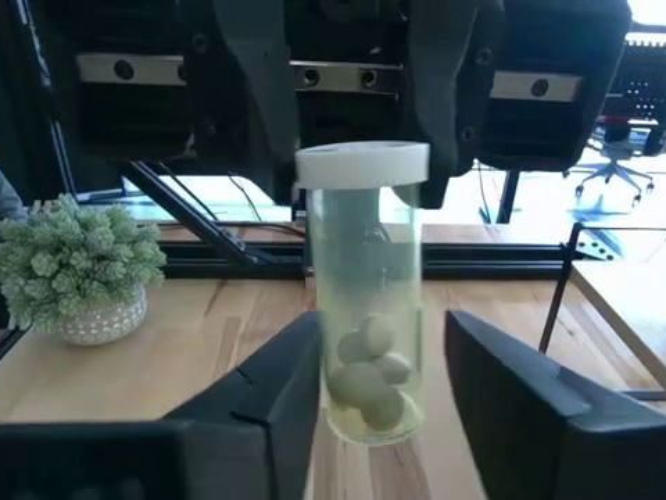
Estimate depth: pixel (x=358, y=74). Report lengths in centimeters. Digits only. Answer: 14.5
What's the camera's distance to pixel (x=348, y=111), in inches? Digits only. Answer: 5.9
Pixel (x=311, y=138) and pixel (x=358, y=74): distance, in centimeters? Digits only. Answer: 2.6
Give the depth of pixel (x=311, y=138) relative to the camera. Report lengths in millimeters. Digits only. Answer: 155
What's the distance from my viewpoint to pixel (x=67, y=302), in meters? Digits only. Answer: 0.408
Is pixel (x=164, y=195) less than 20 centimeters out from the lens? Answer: No.
